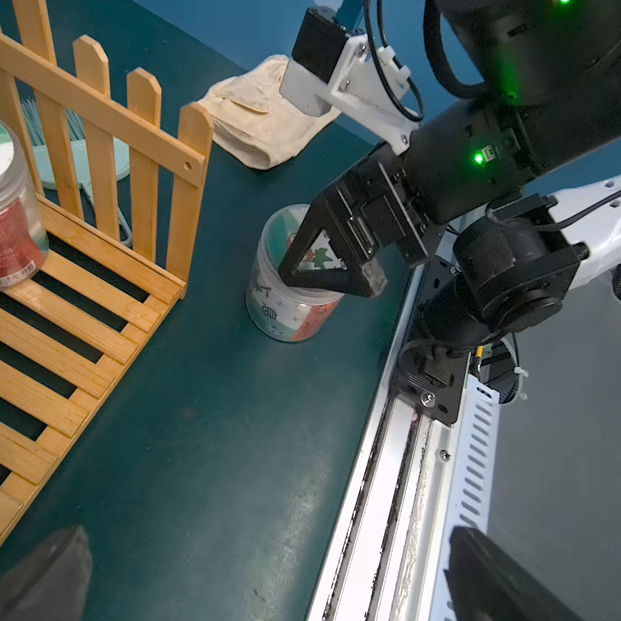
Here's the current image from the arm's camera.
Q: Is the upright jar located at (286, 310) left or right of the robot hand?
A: right
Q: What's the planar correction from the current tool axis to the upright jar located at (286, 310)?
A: right by 16mm, then down by 44mm
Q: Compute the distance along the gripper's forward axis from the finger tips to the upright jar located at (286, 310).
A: 216mm
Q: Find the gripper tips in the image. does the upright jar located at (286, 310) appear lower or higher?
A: higher
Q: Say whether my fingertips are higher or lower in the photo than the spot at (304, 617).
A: higher
